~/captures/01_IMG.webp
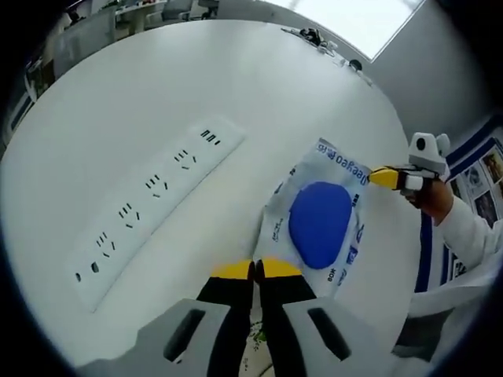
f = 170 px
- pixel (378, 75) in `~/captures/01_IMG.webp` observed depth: 118 cm
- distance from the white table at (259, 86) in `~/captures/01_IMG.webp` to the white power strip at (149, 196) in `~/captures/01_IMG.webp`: 26 cm
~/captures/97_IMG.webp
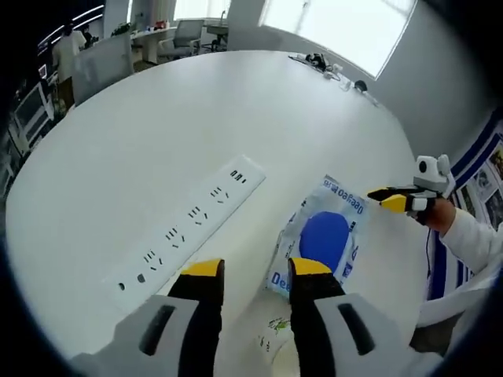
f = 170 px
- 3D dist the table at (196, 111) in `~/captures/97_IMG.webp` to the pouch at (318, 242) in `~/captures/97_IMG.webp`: 34 cm
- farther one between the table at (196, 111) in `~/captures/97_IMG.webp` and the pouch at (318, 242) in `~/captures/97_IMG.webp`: the table
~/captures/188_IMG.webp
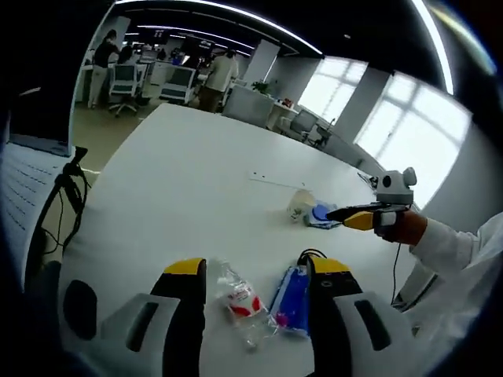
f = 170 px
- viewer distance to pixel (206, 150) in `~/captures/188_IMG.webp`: 57 cm
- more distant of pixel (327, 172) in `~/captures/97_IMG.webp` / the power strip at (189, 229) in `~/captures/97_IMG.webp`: pixel (327, 172) in `~/captures/97_IMG.webp`
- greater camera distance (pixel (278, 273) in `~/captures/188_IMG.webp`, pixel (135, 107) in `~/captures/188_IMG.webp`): pixel (135, 107) in `~/captures/188_IMG.webp`
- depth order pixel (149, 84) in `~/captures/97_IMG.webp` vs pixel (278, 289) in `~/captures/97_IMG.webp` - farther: pixel (149, 84) in `~/captures/97_IMG.webp`
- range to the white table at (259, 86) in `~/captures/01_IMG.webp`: 27 cm
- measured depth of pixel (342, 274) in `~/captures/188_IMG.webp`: 7 cm
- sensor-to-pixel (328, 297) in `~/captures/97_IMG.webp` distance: 6 cm
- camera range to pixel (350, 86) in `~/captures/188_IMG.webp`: 269 cm
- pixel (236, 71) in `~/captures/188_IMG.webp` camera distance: 222 cm
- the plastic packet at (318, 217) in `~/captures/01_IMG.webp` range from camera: 17 cm
